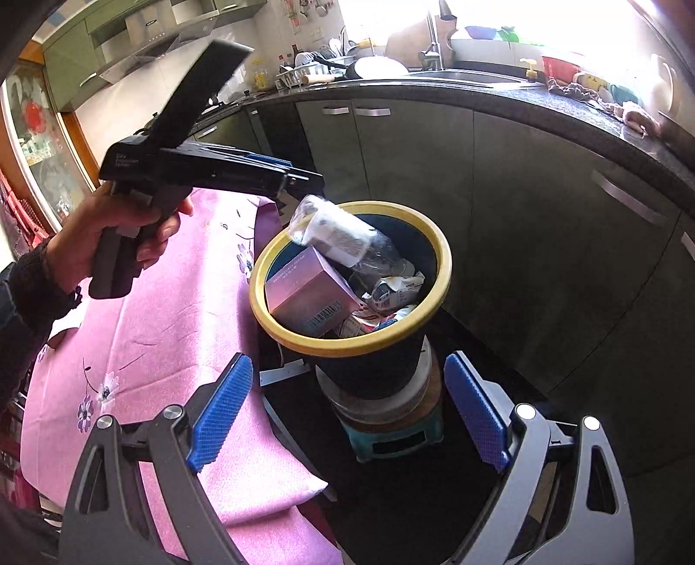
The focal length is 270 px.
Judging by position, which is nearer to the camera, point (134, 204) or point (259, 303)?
point (134, 204)

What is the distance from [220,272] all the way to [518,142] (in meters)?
0.491

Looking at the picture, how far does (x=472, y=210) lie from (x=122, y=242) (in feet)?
1.990

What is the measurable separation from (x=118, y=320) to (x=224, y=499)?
0.274 m

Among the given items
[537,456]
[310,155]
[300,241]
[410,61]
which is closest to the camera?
[537,456]

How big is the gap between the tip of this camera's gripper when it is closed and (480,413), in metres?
0.070

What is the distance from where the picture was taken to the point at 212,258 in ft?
0.931

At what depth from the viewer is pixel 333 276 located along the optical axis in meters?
0.285

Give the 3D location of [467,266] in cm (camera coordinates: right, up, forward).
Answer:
(32.7, 5.4, 66.2)

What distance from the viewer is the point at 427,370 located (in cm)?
44.3

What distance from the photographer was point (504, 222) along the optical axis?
468 millimetres

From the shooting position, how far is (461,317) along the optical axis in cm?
82.5

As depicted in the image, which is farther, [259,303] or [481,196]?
[481,196]

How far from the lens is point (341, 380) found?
41.3 centimetres

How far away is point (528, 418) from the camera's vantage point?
0.062m

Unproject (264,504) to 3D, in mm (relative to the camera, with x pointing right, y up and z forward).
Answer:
(-58, -157, 140)

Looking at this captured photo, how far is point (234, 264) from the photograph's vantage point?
1.069 feet

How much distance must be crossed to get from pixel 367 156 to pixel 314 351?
69.5 centimetres

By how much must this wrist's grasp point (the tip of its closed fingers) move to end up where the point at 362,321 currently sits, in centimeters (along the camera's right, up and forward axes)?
(2.0, -0.4, 18.3)

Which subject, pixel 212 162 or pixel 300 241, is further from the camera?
pixel 300 241

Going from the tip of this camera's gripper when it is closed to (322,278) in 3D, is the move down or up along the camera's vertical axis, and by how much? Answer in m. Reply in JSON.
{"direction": "up", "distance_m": 0.045}

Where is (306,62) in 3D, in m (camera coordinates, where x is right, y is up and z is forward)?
(-0.201, 1.194, 1.046)

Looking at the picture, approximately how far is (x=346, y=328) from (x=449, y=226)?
45.9cm

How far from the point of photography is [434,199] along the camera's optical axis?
62.6 centimetres

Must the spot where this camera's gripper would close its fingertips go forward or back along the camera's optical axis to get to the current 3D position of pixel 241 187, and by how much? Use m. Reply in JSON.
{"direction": "forward", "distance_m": 0.020}

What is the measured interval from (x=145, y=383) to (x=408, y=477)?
0.734 metres

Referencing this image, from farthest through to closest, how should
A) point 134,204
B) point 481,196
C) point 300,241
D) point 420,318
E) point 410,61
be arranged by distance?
1. point 410,61
2. point 481,196
3. point 300,241
4. point 420,318
5. point 134,204
